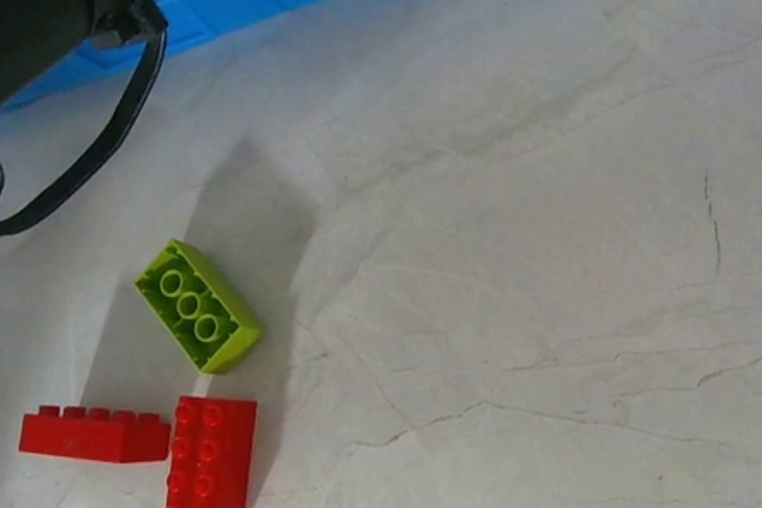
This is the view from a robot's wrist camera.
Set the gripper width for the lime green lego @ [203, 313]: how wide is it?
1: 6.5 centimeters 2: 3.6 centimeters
2

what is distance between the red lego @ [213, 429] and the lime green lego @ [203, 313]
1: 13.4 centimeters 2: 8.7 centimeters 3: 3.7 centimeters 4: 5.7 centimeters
4

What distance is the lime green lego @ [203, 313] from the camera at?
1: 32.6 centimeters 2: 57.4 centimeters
1

